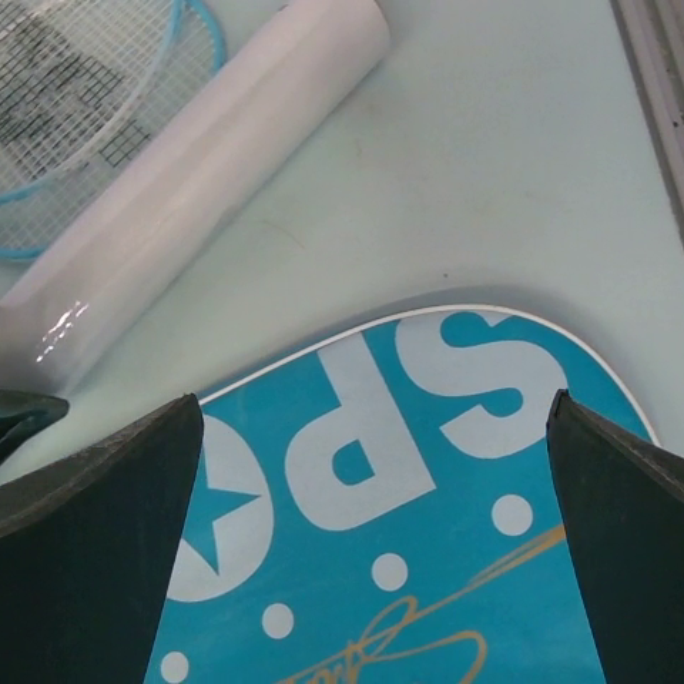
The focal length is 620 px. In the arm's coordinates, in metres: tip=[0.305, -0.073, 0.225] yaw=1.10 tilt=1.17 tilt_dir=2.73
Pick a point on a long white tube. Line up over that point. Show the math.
Long white tube: pixel (90, 285)
Going straight down, the gripper lands at: (419, 469)
Gap right in the picture ~ -0.185 m
Gap up in the picture ~ 0.101 m
Picture right, in the arm's axes = (cos(yaw), sin(yaw)) = (cos(1.10), sin(1.10)) = (0.454, 0.891)
Picture up, in the arm's axes = (-sin(yaw), cos(yaw)) = (-0.891, 0.454)
Move = gap right * picture right + gap up * picture up = -0.185 * (0.454, 0.891) + 0.101 * (-0.891, 0.454) = (-0.174, -0.119) m
New position = tip + move = (0.305, -0.073) + (-0.174, -0.119) = (0.131, -0.192) m
Distance to move = sqrt((-0.174)**2 + (-0.119)**2) = 0.211 m
Lined up before moving (within 0.02 m)? 0.211 >= 0.02, so no
